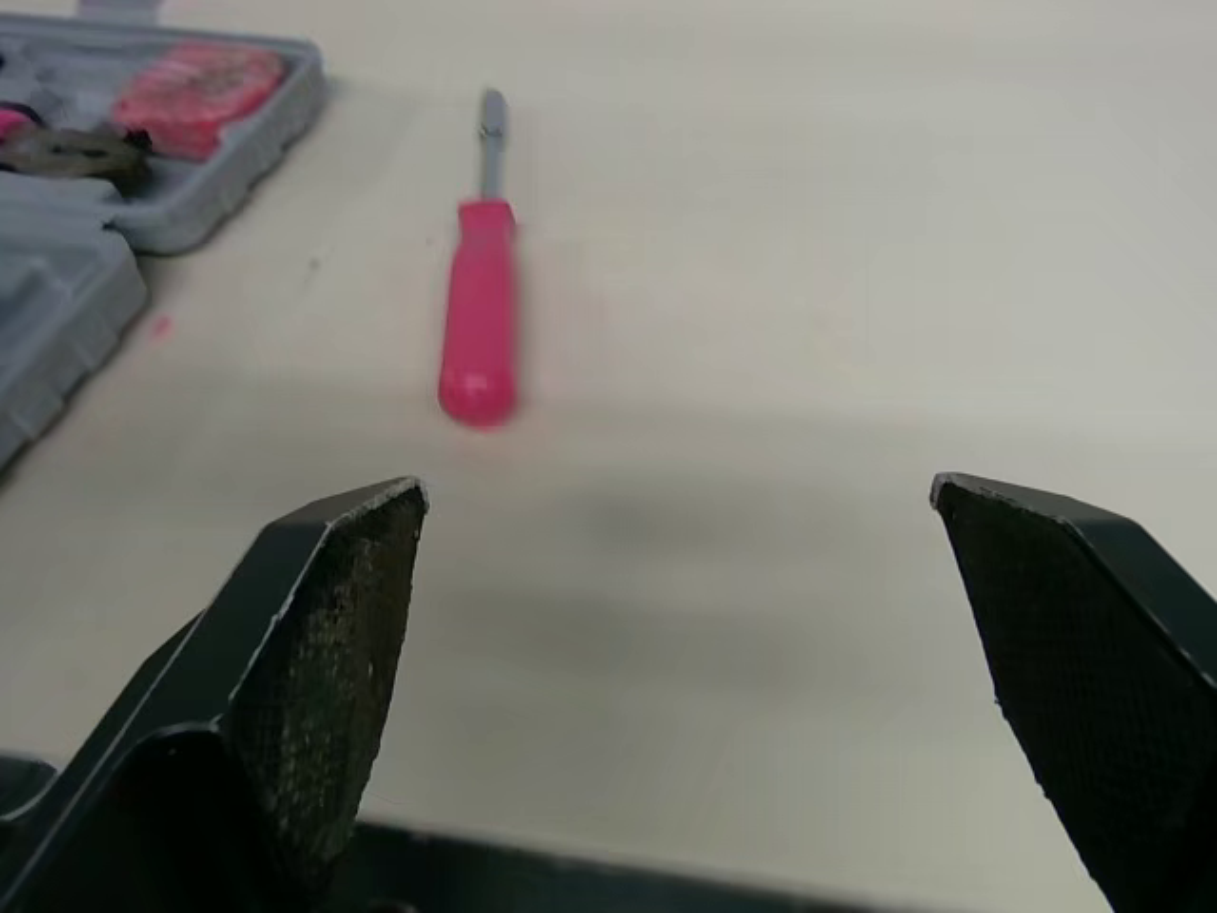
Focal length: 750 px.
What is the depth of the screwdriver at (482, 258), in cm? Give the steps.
Physical size ≈ 2.0 cm
Endpoints: (453, 258), (516, 258)
Apparent size = 516 - 453 = 63 px
Depth = focal length · physical size / apparent size = 750 · 2.0 / 63 = 23.8 cm
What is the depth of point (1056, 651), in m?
0.074
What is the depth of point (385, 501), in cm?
8.7
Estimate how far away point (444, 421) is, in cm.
20.7
